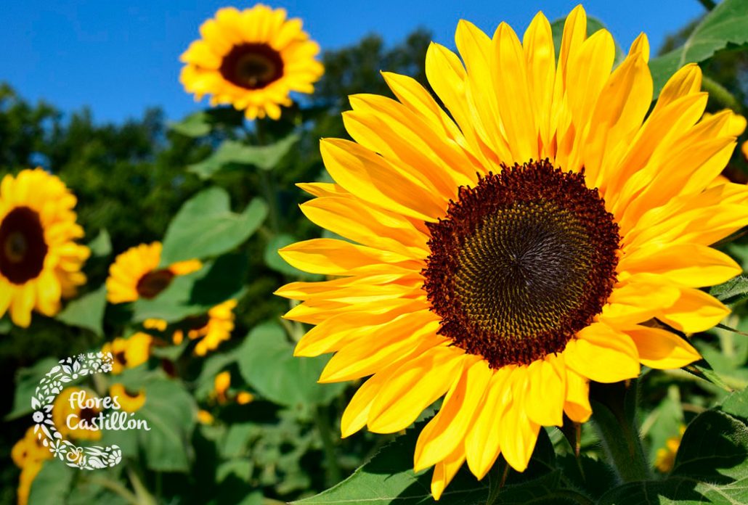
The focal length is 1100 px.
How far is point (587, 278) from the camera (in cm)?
60.0
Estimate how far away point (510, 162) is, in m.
0.63
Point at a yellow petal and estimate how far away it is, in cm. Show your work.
Position in the image: (681, 263)
Edges: (623, 257), (741, 270)
Apparent size = √((741 − 623)² + (270 − 257)²) = 119 px
Physical size ≈ 5.9 cm
Depth = focal length × physical size ÷ apparent size = 1100 × 5.9 ÷ 119 = 54.5 cm
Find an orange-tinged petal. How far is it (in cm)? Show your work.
Position in the image: (452, 416)
Edges: (418, 470), (485, 362)
Apparent size = √((485 − 418)² + (470 − 362)²) = 127 px
Physical size ≈ 6.7 cm
Depth = focal length × physical size ÷ apparent size = 1100 × 6.7 ÷ 127 = 58.0 cm
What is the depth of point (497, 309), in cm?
62.5
